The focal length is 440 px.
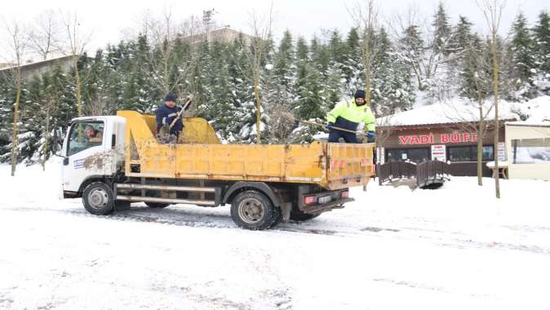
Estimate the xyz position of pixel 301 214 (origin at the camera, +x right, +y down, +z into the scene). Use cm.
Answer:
(53, 118, 873)

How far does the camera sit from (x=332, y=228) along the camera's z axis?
8047 mm

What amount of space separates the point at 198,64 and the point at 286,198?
2592 cm

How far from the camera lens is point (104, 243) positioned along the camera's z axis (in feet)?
20.4

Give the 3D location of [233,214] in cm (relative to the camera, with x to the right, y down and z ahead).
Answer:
(-73, 106, 774)

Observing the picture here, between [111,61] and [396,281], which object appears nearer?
[396,281]

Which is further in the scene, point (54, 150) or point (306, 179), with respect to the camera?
point (54, 150)

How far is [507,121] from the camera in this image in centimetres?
2247

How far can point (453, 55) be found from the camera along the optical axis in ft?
164

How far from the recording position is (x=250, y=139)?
32469 mm

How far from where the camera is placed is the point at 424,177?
1733cm

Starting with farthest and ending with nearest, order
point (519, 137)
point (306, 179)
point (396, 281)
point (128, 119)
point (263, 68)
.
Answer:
point (263, 68) → point (519, 137) → point (128, 119) → point (306, 179) → point (396, 281)

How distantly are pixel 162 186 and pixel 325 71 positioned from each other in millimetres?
38042

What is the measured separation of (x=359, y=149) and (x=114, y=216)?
518 cm

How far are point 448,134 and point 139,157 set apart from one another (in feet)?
68.9

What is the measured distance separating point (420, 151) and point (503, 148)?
14.7 ft

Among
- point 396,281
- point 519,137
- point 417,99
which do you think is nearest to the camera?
point 396,281

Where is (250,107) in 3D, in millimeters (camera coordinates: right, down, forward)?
(-1903, -3650, 33375)

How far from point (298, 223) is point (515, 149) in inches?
723

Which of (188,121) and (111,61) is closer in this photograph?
(188,121)

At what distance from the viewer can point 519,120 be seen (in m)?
23.0

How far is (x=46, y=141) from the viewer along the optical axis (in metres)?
33.4

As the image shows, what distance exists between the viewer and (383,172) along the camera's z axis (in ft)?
59.5
